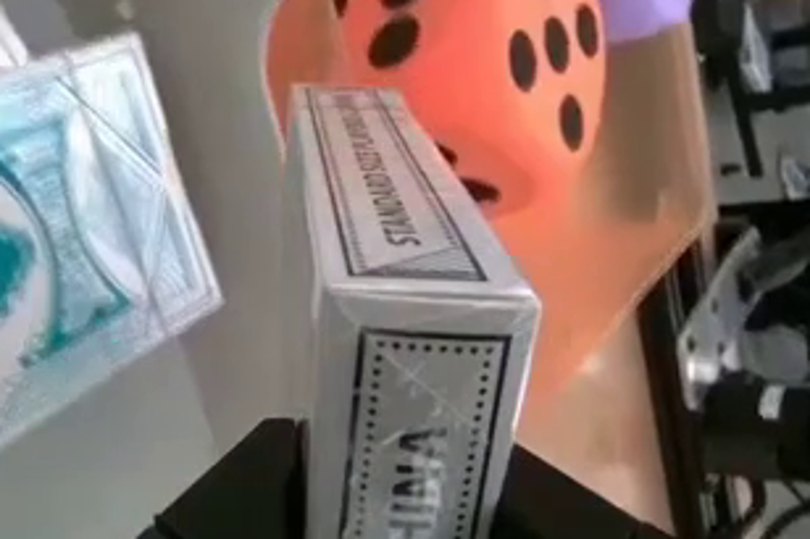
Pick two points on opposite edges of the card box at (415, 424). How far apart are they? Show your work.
Actual size ≈ 1.9 cm
Endpoints: (307, 423), (515, 426)
Apparent size = √((515 − 307)² + (426 − 423)²) = 208 px
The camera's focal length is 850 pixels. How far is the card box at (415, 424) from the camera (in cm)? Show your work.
Depth = focal length × actual size ÷ apparent size = 850 × 1.9 ÷ 208 = 7.8 cm
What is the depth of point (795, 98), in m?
3.233
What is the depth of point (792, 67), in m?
3.254
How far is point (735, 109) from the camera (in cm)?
332.7
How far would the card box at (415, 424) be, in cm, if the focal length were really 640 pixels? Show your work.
Depth = focal length × actual size ÷ apparent size = 640 × 1.9 ÷ 208 = 5.8 cm
